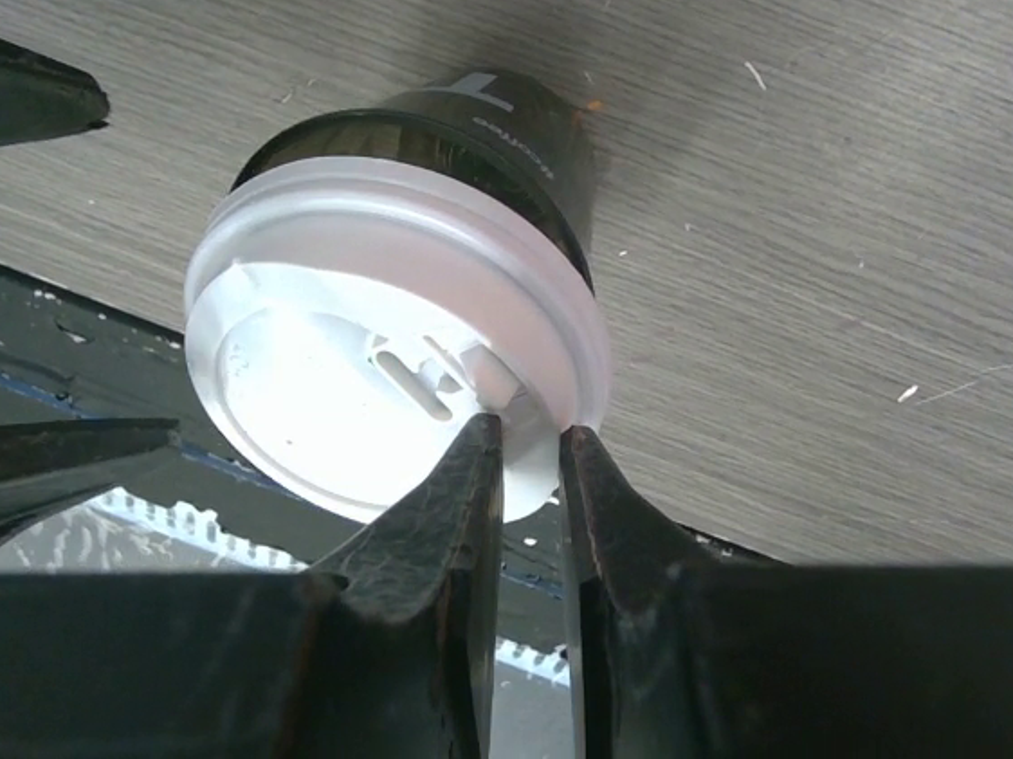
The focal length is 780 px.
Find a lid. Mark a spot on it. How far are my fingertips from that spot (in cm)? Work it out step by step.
Where the fingertips would meet: pixel (531, 431), depth ≈ 14.9 cm
Lid: pixel (395, 312), depth ≈ 13.4 cm
Ahead = object depth - fingertip depth = 13.4 - 14.9 = -1.5 cm
Right of the fingertips ≈ -2.3 cm
Down from the fingertips ≈ -2.2 cm
Distance = √(ahead² + right² + down²) = √((-1.5)² + (-2.3)² + (-2.2)²) = 3.5 cm
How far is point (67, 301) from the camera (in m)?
0.325
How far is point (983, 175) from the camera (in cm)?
22.7
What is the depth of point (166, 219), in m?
0.292
